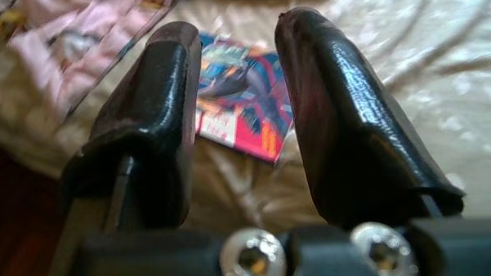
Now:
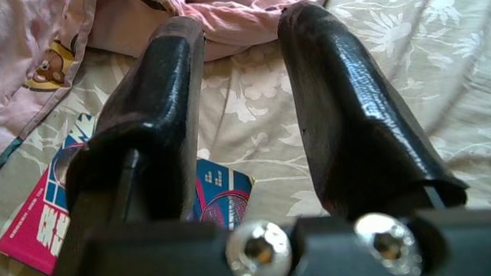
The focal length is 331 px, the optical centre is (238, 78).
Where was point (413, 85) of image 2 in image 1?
[440, 14]
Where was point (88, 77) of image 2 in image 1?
[179, 6]
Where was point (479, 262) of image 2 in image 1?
on the gripper
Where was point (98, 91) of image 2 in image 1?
[187, 15]
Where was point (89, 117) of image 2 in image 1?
hidden
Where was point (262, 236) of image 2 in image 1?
on the gripper
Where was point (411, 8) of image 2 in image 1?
out of view
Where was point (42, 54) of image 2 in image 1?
out of view
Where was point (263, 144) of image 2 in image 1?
hidden
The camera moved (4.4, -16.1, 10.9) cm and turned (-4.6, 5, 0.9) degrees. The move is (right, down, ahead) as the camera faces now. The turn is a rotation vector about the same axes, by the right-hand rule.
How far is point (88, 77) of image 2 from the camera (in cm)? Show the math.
Same point in image 1: (179, 6)
Lens distortion: small
With the camera's turn undone = (179, 6) rotated by (4.6, -5, -0.9) degrees = (146, -23)
Disparity in y = -23 - 77 = -100 px
Pixels from centre = -23 - 78 = -101 px
Depth = (focal length * move down - pixels from centre * move ahead) / disparity = (331 * (-16.1) - (-101) * 10.9) / (-100) = (-5329.1 - (-1100.9)) / (-100) = -4228.2 / (-100) = 42.3 cm
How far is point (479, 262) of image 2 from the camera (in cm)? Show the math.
Same point in image 1: it moves with the camera, so can't triangulate
Depth ~ 5.2 cm
